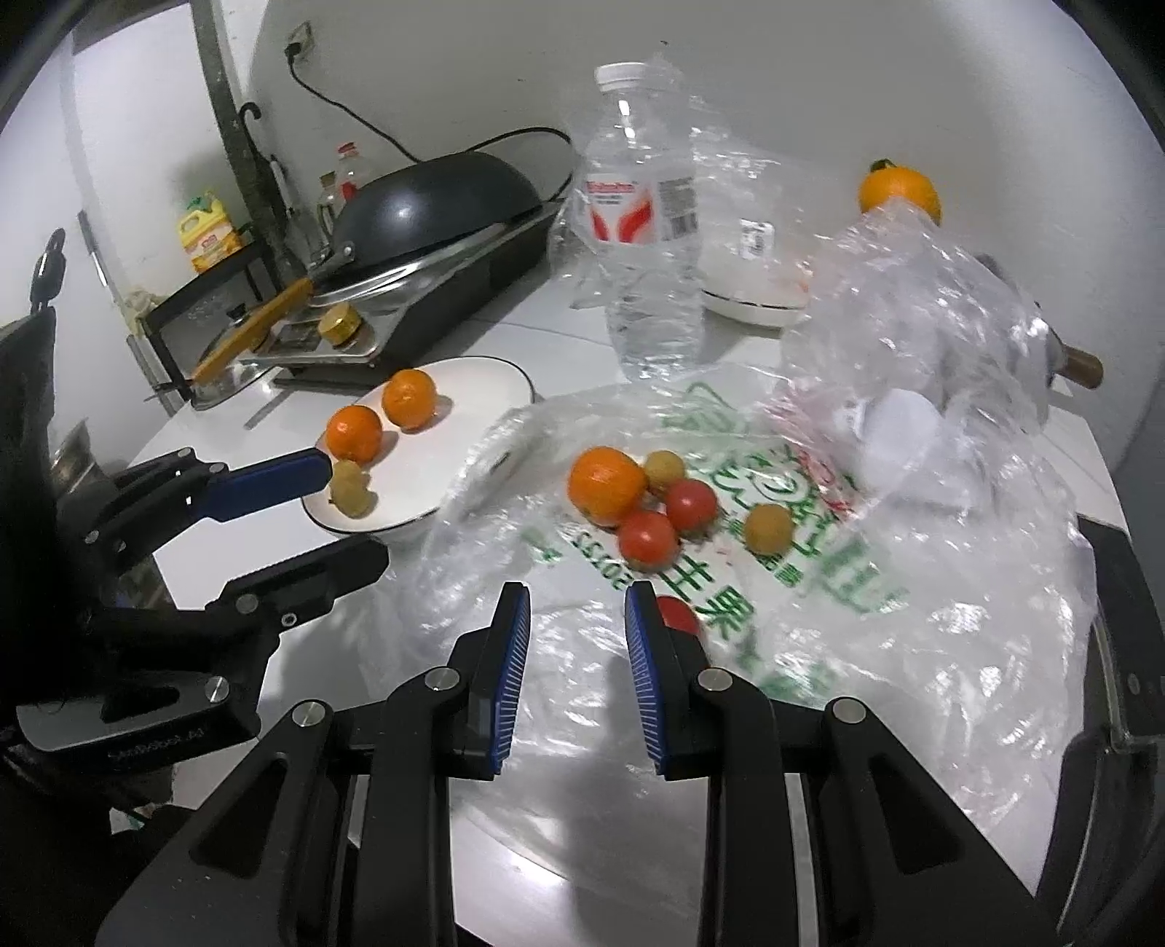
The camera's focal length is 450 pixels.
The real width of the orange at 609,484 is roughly 1.5 inches.
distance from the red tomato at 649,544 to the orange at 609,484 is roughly 1.4 inches
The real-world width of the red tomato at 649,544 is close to 1.1 inches.
